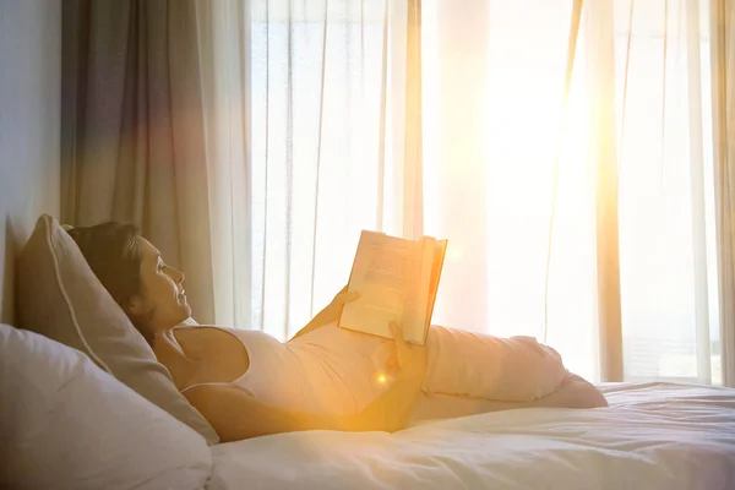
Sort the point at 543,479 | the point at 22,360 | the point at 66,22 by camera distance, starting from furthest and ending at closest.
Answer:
the point at 66,22, the point at 543,479, the point at 22,360

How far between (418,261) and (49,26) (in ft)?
4.30

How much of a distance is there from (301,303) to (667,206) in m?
1.53

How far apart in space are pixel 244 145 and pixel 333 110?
14.6 inches

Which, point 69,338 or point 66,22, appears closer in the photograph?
point 69,338

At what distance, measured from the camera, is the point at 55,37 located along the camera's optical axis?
2381 millimetres

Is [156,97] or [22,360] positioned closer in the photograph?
[22,360]

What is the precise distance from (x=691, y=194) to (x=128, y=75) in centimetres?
226

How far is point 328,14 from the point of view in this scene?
2988 mm

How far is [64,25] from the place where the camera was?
2.77 metres

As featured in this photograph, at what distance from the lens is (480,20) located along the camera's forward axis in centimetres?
312

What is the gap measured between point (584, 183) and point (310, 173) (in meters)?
1.12

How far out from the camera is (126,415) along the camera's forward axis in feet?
3.43

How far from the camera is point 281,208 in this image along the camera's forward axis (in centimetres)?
298

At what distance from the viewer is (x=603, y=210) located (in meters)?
3.09

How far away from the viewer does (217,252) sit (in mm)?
2863

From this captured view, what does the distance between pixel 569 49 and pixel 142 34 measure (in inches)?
65.6

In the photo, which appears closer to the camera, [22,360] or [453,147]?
[22,360]

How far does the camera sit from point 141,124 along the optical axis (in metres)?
2.79

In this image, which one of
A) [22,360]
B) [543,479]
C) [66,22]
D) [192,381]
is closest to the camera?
[22,360]

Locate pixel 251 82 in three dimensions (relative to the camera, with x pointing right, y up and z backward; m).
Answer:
(-0.45, 0.63, -2.97)

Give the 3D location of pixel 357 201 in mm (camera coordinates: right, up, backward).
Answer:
(-41, 171, -3010)

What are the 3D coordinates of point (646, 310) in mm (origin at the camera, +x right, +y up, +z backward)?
(1129, -266, -3102)
